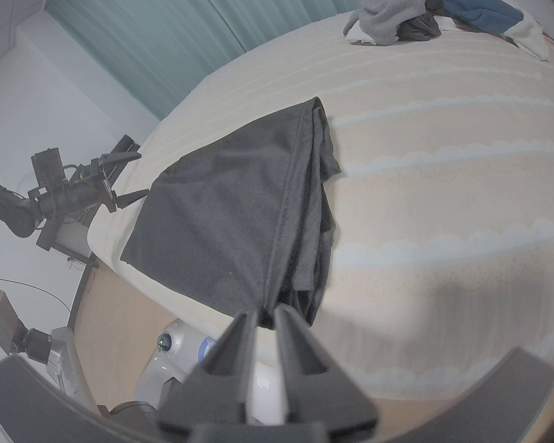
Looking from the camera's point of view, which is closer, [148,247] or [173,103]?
[148,247]

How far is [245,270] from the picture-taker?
0.467 feet

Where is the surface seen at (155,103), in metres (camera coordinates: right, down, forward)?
(-1.501, -1.482, 1.707)

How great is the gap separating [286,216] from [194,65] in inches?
80.23

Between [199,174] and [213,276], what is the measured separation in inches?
6.05

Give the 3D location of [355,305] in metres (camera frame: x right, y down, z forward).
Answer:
(0.048, 0.052, 0.102)

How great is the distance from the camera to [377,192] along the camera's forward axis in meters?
0.128

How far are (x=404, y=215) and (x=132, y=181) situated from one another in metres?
0.703

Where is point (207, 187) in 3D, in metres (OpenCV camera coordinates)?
(-0.085, -0.041, 0.211)

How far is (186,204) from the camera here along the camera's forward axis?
0.217 meters

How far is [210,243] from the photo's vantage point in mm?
172

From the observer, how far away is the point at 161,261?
0.201 m

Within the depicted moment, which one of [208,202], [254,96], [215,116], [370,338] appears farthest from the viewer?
[215,116]

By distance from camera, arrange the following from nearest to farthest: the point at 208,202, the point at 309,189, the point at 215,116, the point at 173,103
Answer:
the point at 309,189 < the point at 208,202 < the point at 215,116 < the point at 173,103

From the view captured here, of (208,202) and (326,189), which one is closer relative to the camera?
(326,189)

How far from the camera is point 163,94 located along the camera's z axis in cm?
158.9

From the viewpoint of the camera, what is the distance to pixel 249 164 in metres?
0.195

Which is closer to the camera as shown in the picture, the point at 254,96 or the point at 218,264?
the point at 218,264

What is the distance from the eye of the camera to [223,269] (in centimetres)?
15.3

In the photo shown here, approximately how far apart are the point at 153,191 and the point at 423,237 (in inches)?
15.26

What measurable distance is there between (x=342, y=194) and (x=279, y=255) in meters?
0.069

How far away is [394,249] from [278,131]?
16.9cm

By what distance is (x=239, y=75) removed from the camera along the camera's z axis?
0.535 m
